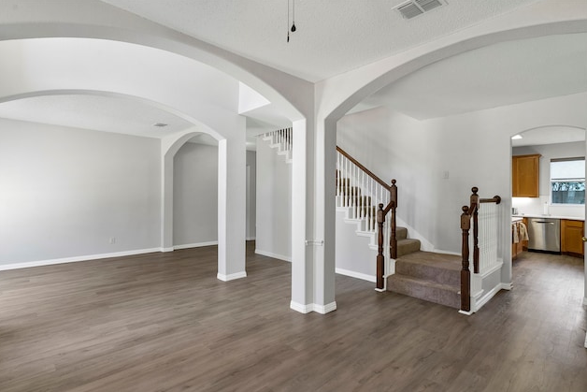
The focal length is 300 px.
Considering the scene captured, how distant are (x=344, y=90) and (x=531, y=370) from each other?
3.08 m

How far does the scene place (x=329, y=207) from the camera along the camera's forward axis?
144 inches

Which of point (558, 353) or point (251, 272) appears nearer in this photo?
point (558, 353)

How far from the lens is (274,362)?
8.25 feet

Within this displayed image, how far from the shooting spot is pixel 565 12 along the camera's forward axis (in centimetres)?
202

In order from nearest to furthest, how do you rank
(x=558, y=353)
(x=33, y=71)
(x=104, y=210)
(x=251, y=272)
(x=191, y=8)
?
(x=191, y=8)
(x=558, y=353)
(x=33, y=71)
(x=251, y=272)
(x=104, y=210)

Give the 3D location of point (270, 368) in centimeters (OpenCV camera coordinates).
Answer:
(-19, 141, 243)

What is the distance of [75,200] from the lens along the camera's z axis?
20.8 feet

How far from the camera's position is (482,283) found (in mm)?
3914

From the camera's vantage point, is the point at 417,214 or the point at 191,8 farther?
the point at 417,214

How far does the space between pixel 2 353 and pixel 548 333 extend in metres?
5.24

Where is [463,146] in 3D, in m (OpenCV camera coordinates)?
(2.83, -0.82, 4.97)

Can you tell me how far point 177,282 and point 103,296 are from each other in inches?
40.5

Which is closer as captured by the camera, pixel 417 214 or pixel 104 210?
pixel 417 214

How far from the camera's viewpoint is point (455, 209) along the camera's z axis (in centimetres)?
505

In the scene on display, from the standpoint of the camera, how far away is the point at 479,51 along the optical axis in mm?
2897

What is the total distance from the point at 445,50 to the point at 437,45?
9 centimetres

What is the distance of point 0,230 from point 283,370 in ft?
20.8

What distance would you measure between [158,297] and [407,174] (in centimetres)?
468

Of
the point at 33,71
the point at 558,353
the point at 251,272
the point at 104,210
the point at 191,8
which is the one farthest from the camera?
the point at 104,210

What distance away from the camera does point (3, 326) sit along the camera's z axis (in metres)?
3.22

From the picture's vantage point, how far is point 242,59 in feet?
9.69

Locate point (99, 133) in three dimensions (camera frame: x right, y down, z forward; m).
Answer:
(-4.33, -1.39, 6.64)
